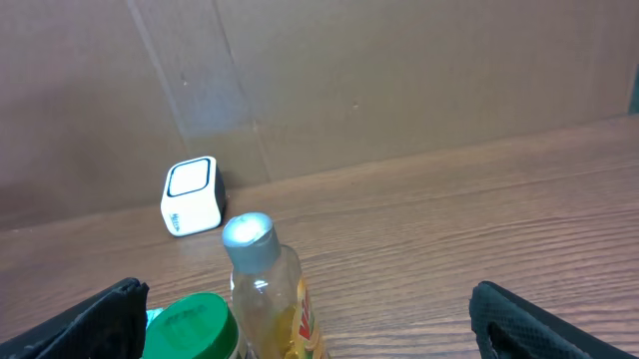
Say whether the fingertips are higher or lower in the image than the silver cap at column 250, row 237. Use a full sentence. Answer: The fingertips are lower in the image.
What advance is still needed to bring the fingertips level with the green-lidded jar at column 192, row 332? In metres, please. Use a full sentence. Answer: To be level with the green-lidded jar at column 192, row 332, the gripper must still advance 0.093 metres.
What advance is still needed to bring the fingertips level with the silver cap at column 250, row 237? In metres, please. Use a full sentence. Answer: To be level with the silver cap at column 250, row 237, the gripper must still advance 0.080 metres.
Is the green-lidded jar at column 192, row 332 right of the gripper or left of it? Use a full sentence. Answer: The green-lidded jar at column 192, row 332 is positioned to the gripper's left.
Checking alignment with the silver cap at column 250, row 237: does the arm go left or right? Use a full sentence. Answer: Relative to the end effector, the silver cap at column 250, row 237 falls on the left.
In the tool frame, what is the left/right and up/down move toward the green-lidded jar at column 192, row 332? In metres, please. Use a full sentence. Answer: The in-plane displacement from the gripper axis to the green-lidded jar at column 192, row 332 amounts to 0.091 metres to the left and 0.128 metres down.
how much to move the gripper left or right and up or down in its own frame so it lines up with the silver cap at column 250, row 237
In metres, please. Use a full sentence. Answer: In the gripper frame, pointing the fingers straight at the silver cap at column 250, row 237 calls for a shift of 0.038 metres to the left and 0.036 metres down.
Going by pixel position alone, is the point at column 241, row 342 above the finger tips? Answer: No.
